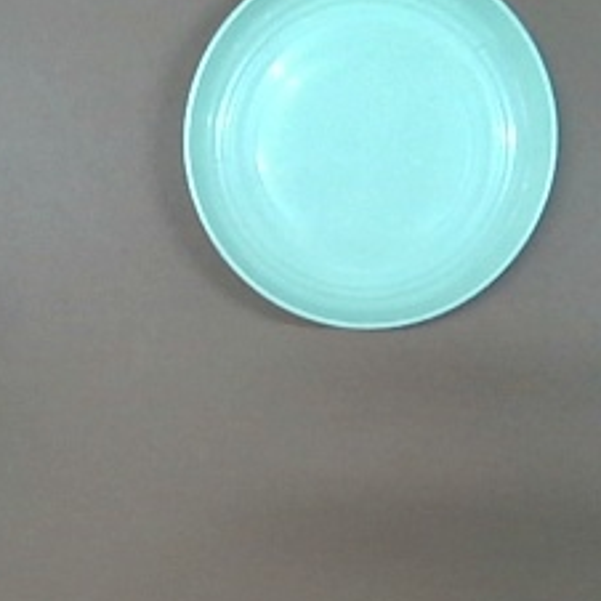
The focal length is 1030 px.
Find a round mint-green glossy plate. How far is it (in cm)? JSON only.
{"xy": [370, 115], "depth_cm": 56.3}
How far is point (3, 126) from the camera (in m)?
0.566
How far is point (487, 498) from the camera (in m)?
0.598
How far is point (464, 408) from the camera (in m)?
0.591
